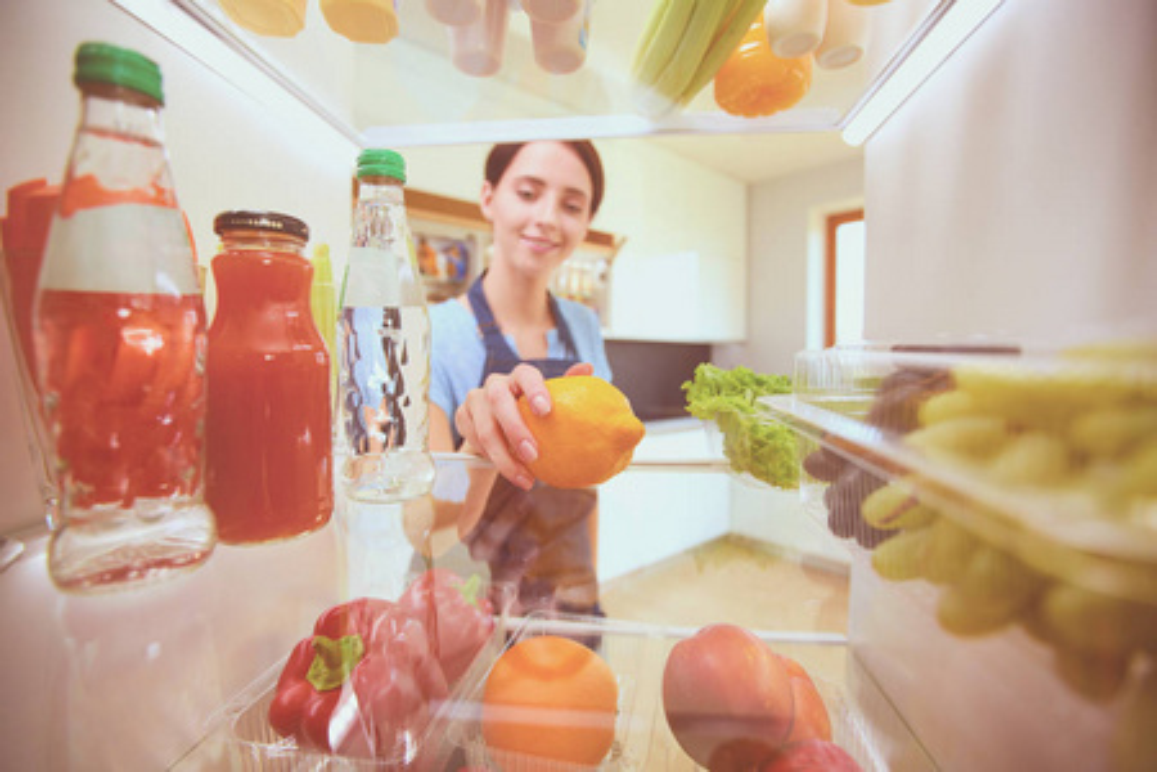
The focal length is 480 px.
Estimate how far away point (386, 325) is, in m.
0.529
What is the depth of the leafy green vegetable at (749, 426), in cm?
53.2
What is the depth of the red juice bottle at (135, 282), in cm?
24.5
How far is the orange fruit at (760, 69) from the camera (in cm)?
54.2
